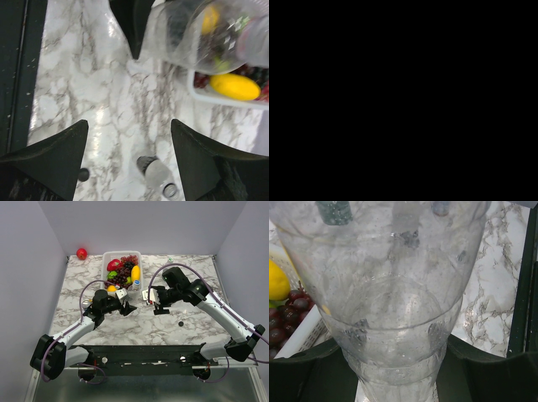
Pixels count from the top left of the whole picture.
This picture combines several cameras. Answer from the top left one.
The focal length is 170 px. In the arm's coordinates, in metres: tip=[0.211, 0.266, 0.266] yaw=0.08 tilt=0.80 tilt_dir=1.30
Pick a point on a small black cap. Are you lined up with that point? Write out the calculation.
Small black cap: at (83, 174)
Going straight down, the gripper lands at: (96, 97)
Offset right in the image ≈ -0.039 m
Offset up in the image ≈ -0.182 m
Image right, in the arm's axes = (cos(yaw), sin(yaw)) = (cos(0.08), sin(0.08)) = (0.997, 0.080)
Image up, in the arm's axes = (-sin(yaw), cos(yaw)) = (-0.080, 0.997)
Move = offset right · image right + offset up · image up = -0.039 · (0.997, 0.080) + (-0.182) · (-0.080, 0.997) = (-0.024, -0.185) m
New position = tip + move = (0.211, 0.266) + (-0.024, -0.185) = (0.187, 0.081) m
Length of the move = √((-0.024)² + (-0.185)²) = 0.187 m
Lined up (within 0.02 m)? 0.187 ≥ 0.02, so no
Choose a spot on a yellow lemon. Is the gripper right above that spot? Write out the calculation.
Yellow lemon: at (234, 86)
Going straight down, the gripper lands at: (96, 97)
Offset right in the image ≈ 0.298 m
Offset up in the image ≈ 0.022 m
Image right, in the arm's axes = (cos(yaw), sin(yaw)) = (cos(0.08), sin(0.08)) = (0.997, 0.080)
Image up, in the arm's axes = (-sin(yaw), cos(yaw)) = (-0.080, 0.997)
Move = offset right · image right + offset up · image up = 0.298 · (0.997, 0.080) + 0.022 · (-0.080, 0.997) = (0.295, 0.046) m
New position = tip + move = (0.211, 0.266) + (0.295, 0.046) = (0.506, 0.312) m
Length of the move = √(0.295² + 0.046²) = 0.299 m
Lined up (within 0.02 m)? 0.299 ≥ 0.02, so no
